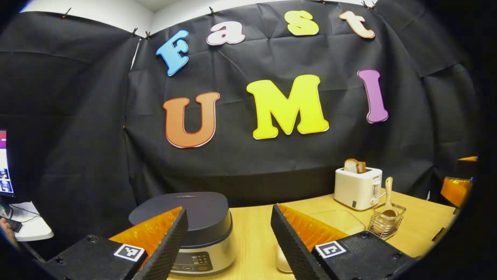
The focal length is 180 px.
Question: Does the point at <187, 186> or the point at <358, 217> sit farther from the camera?
Answer: That would be the point at <187, 186>.

Question: Checking: how far is the point at <371, 93> from my camera right now, in millimeters?
Answer: The depth is 602 millimetres.

Question: Is it the point at <136, 241> or the point at <173, 74> that's farther from the camera?
Answer: It would be the point at <173, 74>.

Question: In this picture, how far from the camera is the point at <280, 15>, in millimeters?
Answer: Depth: 737 millimetres.

Question: What distance is there between the point at <173, 74> and the point at <187, 186>, in millimeters?
Answer: Just about 708 millimetres.

Question: In this photo, does the point at <258, 20> lie less than 600 millimetres from the point the shot was taken from? Write 1 for yes and 0 for no.
Answer: 0

